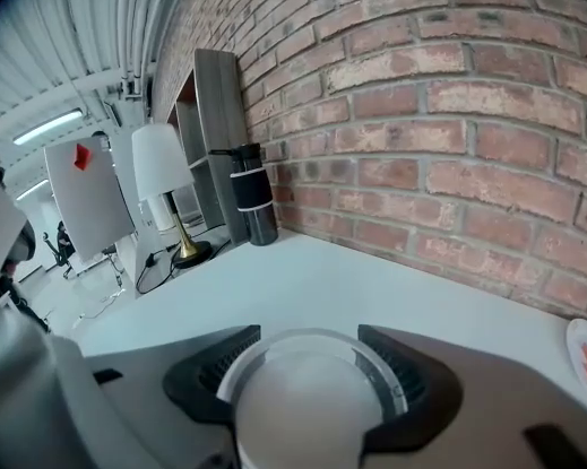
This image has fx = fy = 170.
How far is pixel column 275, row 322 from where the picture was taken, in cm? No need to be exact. I'd say 22 centimeters.
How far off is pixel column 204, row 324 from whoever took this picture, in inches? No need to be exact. Around 9 inches.
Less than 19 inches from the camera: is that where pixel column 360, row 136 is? Yes
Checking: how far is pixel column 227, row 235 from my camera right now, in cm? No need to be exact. It's 60 centimeters away.
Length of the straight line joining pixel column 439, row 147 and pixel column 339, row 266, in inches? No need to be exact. About 10 inches.
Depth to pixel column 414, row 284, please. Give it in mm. 237 millimeters or so.
